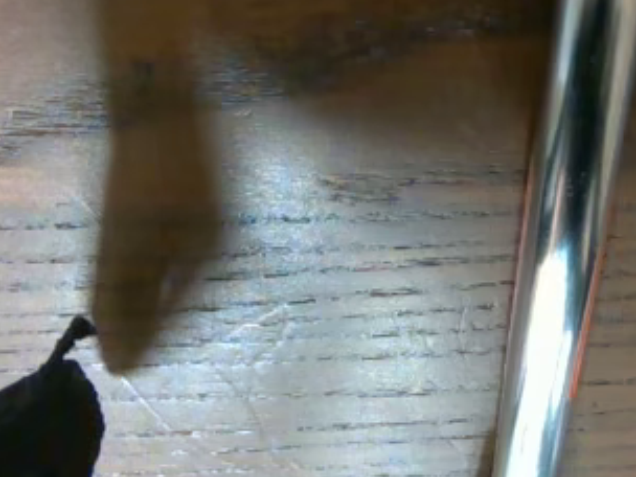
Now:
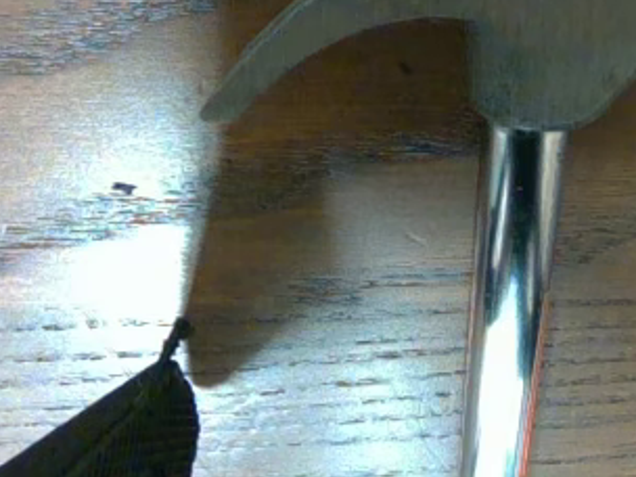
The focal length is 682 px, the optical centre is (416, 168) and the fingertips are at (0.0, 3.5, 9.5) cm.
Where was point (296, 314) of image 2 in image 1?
[328, 215]
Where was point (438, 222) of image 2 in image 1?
[490, 111]
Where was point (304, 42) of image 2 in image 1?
out of view
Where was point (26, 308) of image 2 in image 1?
[36, 203]
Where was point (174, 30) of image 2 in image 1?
out of view
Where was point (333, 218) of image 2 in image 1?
[373, 105]
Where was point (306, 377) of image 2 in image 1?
[338, 285]
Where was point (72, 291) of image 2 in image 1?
[86, 185]
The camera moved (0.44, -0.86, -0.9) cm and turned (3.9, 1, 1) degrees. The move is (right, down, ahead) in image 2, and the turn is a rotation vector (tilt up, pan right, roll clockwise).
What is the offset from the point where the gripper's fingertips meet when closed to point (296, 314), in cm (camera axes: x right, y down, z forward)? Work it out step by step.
Same point in image 1: (328, 215)
Lens distortion: small
With the camera's turn undone = (328, 215) rotated by (-3.9, -1, -1) degrees = (316, 264)
Parallax in y = 264 - 314 = -50 px
Pixels from centre = 264 - 168 = 96 px
Depth = (focal length · move down - pixels from centre · move ahead) / parallax = (682 · (-0.86) - 96 · (-0.9)) / (-50) = (-586.52 - (-86.4)) / (-50) = -500.12 / (-50) = 10.0 cm
Right of the camera = (x - centre x) · depth / focal length = (296 - 416) · 10.0 / 682 = -1.8 cm
Down from the camera = (y - centre y) · depth / focal length = (314 - 168) · 10.0 / 682 = 2.1 cm
Offset = (right, down, depth) - fingertips = (-1.8, 2.1, 10.0) - (0.0, 3.5, 9.5) = (-1.8, -1.4, 0.5) cm
Would closing now pinch that exact spot? maybe
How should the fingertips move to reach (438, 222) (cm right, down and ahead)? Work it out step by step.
Same point in image 1: (490, 111)
Lens distortion: small
With the camera's turn undone = (490, 111) rotated by (-3.9, -1, -1) degrees = (477, 156)
Parallax in y = 156 - 222 = -66 px
Pixels from centre = 156 - 168 = -12 px
Depth = (focal length · move down - pixels from centre · move ahead) / parallax = (682 · (-0.86) - (-12) · (-0.9)) / (-66) = (-586.52 - 10.8) / (-66) = -597.32 / (-66) = 9.1 cm
Right of the camera = (x - centre x) · depth / focal length = (438 - 416) · 9.1 / 682 = 0.3 cm
Down from the camera = (y - centre y) · depth / focal length = (222 - 168) · 9.1 / 682 = 0.7 cm
Offset = (right, down, depth) - fingertips = (0.3, 0.7, 9.1) - (0.0, 3.5, 9.5) = (0.3, -2.8, -0.4) cm
Would closing now pinch that exact spot? no
